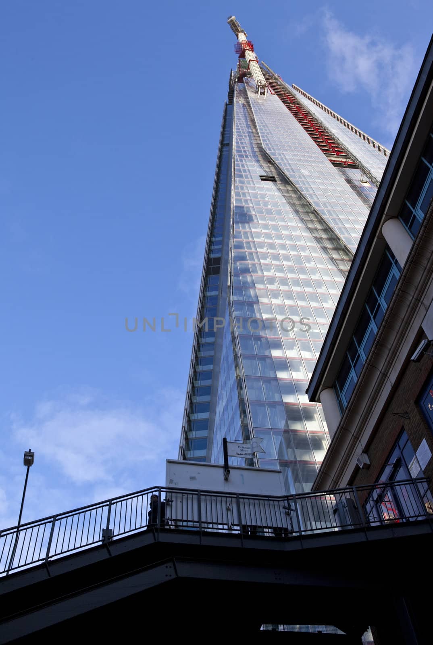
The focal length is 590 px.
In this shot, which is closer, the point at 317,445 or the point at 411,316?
the point at 411,316

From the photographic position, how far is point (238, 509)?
13.0 m

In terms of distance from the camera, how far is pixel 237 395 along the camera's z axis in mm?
46000

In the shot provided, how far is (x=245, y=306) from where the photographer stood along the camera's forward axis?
54.8m

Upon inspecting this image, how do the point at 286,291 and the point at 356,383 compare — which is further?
the point at 286,291

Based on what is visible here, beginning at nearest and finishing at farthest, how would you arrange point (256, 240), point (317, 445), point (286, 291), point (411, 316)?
point (411, 316) → point (317, 445) → point (286, 291) → point (256, 240)

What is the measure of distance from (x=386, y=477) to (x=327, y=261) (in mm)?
51842

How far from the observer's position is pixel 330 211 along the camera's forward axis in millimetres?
78812

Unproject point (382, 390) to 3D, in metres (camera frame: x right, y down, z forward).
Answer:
(4.69, 1.92, 16.55)

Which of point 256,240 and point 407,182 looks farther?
point 256,240

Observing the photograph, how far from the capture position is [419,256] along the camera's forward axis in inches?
584

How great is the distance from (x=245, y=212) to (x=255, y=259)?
14.3 m

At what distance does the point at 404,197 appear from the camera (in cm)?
1730

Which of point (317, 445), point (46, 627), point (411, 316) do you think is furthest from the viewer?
point (317, 445)

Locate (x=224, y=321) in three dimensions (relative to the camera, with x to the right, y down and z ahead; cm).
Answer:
(88, -6, 6219)

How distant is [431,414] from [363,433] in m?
4.09

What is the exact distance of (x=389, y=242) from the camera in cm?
1731

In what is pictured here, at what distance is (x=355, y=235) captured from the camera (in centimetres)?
7275

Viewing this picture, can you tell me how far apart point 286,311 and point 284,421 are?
15.6m

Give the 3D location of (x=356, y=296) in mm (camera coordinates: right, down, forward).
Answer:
(4547, -846, 19047)

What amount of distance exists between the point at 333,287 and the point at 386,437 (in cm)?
4518

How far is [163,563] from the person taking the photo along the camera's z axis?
11.7m

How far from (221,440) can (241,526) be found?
3965cm
